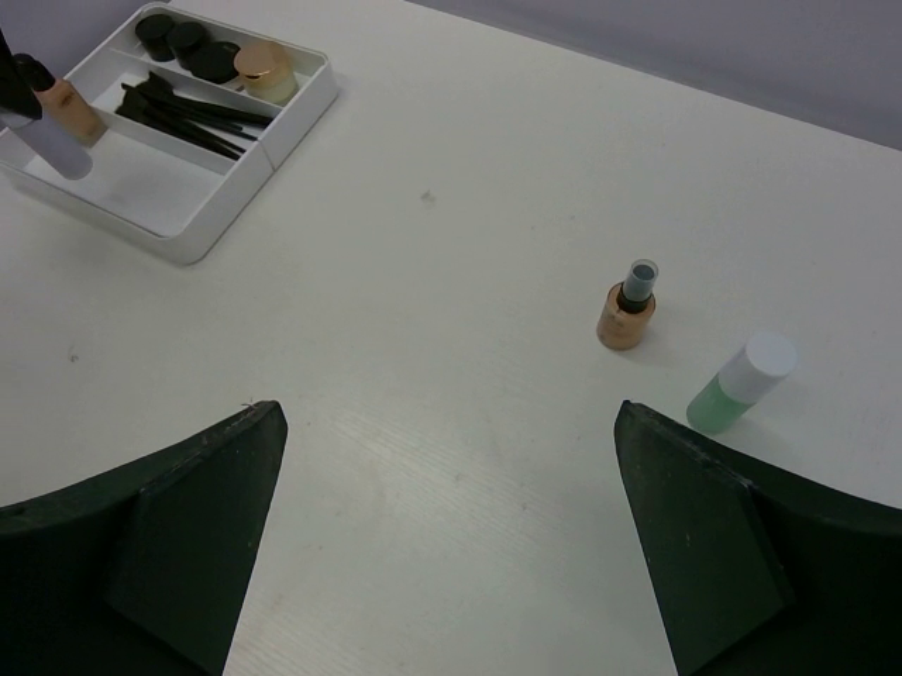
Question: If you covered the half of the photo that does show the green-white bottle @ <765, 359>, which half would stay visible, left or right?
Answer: left

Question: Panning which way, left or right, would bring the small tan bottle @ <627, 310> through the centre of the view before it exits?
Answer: right

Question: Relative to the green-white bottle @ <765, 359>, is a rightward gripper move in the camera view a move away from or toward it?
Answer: toward

